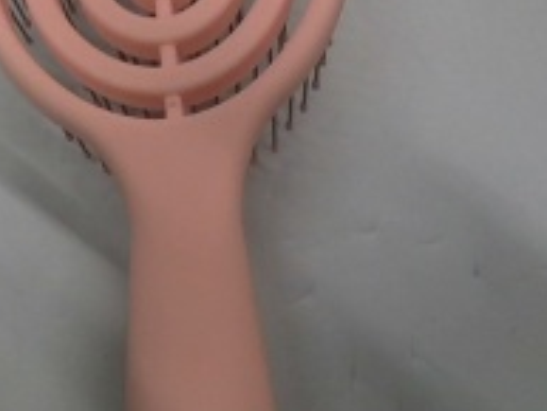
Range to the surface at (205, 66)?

~11.2 cm

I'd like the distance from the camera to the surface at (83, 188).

~13.1 cm

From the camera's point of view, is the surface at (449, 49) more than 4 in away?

Yes

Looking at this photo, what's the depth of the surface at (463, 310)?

~13.3 cm

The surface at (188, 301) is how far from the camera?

~9.7 cm

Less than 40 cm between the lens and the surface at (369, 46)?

Yes

